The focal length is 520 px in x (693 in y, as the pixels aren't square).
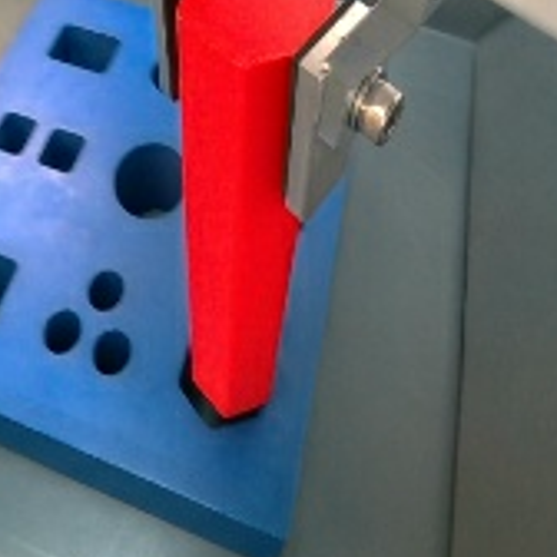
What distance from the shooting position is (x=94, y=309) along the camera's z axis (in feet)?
0.831

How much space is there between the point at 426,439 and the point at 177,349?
14.8 cm

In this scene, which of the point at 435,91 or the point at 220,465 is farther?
the point at 435,91

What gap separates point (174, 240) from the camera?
276 millimetres

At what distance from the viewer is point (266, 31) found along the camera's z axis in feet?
0.370

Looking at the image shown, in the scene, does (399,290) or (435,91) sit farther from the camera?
(435,91)

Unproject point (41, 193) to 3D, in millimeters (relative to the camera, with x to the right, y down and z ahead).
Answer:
(-133, -35, 277)

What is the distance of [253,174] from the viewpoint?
0.427ft

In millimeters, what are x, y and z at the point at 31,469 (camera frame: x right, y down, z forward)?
(-131, 76, 266)

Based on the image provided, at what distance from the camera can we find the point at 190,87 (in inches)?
4.82

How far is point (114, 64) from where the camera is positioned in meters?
0.324

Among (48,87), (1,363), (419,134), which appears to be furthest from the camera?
(419,134)

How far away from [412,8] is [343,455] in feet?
0.736

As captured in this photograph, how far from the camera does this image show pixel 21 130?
306 millimetres

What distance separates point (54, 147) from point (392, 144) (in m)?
0.242

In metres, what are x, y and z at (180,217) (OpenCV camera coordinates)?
(-0.054, -0.026, 0.282)

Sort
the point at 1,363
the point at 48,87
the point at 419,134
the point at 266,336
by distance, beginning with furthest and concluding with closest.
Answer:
the point at 419,134 → the point at 48,87 → the point at 1,363 → the point at 266,336

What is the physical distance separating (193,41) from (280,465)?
0.162m

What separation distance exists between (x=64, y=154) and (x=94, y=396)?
5.23 inches

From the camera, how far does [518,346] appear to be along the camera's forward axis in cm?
29.9

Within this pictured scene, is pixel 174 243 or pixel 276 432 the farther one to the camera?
pixel 174 243

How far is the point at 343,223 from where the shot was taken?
0.359 metres

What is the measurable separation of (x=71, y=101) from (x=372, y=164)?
21.4 cm
